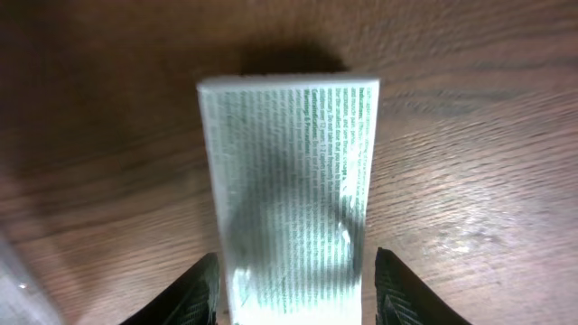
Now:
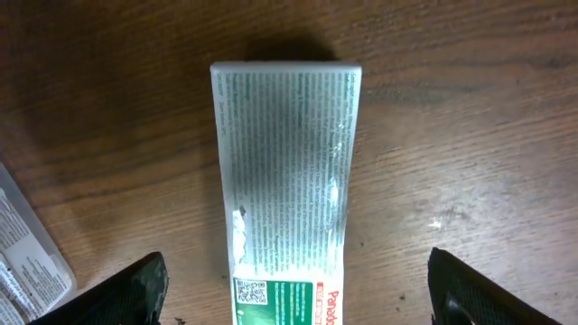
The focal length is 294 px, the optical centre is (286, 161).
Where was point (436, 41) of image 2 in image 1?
[460, 44]
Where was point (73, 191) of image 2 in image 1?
[55, 224]
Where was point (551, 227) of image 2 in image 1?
out of view
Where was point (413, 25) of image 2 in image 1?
[433, 27]
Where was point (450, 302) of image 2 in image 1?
on the gripper
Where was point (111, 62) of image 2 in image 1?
[90, 81]
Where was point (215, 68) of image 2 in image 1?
[204, 87]
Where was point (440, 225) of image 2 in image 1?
[467, 249]
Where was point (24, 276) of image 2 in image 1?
out of view
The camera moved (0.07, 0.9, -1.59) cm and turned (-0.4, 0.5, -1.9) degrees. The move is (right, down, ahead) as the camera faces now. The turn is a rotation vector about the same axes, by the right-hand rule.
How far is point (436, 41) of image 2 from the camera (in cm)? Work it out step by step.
Same point in image 1: (460, 44)
Lens distortion: small
With the camera's turn undone = (460, 44) rotated by (0.4, -0.5, 1.9) degrees = (461, 48)
Shift in x = 461 − 436 = 25 px
Pixels from centre = 461 − 286 = 175 px
Depth = (focal length × move right − pixels from centre × move ahead) / shift = (294 × 0.07 − 175 × (-1.59)) / 25 = (20.58 − (-278.25)) / 25 = 298.83 / 25 = 12.0 cm
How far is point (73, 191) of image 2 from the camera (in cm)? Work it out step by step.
Same point in image 1: (55, 224)
Lens distortion: small
With the camera's turn undone = (55, 224) rotated by (0.4, -0.5, 1.9) degrees = (49, 215)
Shift in x = 49 − 73 = -24 px
Pixels from centre = 49 − 286 = -237 px
Depth = (focal length × move right − pixels from centre × move ahead) / shift = (294 × 0.07 − (-237) × (-1.59)) / (-24) = (20.58 − 376.83) / (-24) = -356.25 / (-24) = 14.8 cm
